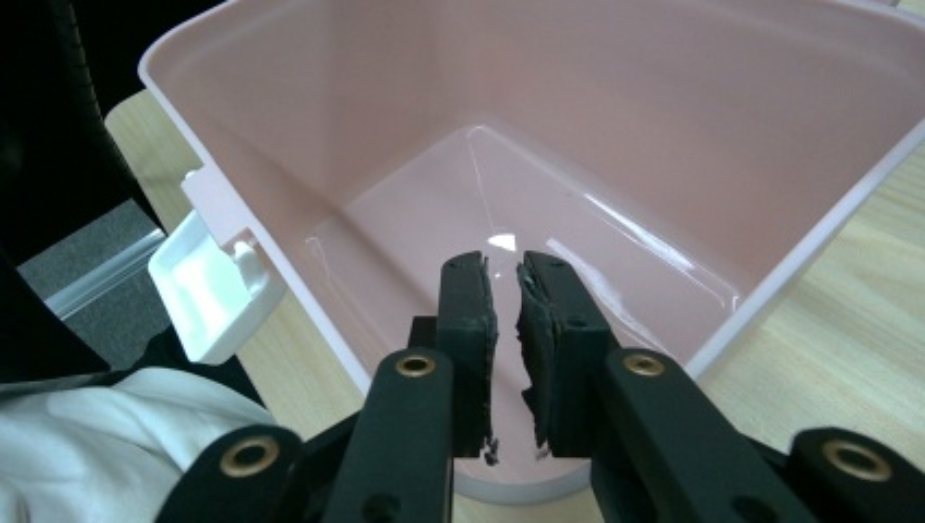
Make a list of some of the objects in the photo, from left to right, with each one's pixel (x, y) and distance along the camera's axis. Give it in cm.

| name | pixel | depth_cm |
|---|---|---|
| white cloth | [116, 452] | 23.5 |
| white plastic handle | [214, 299] | 13.4 |
| pink plastic bin | [686, 157] | 20.2 |

